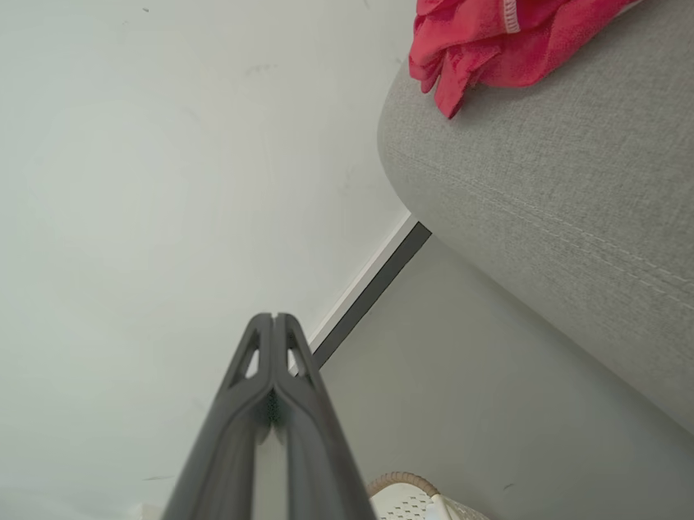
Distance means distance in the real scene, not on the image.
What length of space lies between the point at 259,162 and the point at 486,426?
0.520 meters

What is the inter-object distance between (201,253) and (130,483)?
66.2cm

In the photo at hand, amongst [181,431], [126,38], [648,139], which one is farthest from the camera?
[181,431]

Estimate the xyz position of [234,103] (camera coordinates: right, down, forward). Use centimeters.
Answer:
(-17.1, -23.7, 61.0)

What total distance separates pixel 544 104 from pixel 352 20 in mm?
467

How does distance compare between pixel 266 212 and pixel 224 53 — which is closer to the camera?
pixel 224 53

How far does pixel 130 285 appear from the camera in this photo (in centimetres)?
67.1

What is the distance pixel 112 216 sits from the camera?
612 millimetres

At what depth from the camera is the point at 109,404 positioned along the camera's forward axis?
76.1 centimetres

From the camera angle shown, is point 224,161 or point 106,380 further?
point 106,380

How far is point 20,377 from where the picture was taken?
0.672m

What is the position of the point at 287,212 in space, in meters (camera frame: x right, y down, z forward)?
(-0.106, -0.085, 0.711)

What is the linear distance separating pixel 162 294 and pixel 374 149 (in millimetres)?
457

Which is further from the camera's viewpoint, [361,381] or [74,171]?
[361,381]

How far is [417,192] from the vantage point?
0.386 meters

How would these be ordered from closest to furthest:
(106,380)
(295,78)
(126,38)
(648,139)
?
(648,139) → (126,38) → (295,78) → (106,380)

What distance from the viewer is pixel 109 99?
1.797 ft

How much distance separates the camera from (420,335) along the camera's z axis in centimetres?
72.5

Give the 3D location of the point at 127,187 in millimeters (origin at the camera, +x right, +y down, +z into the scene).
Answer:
(-349, -119, 603)

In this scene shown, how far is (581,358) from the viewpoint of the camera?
51.3cm

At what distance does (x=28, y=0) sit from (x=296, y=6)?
13.86 inches

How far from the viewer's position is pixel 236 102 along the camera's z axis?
61.0cm

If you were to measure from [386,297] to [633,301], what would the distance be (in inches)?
25.40
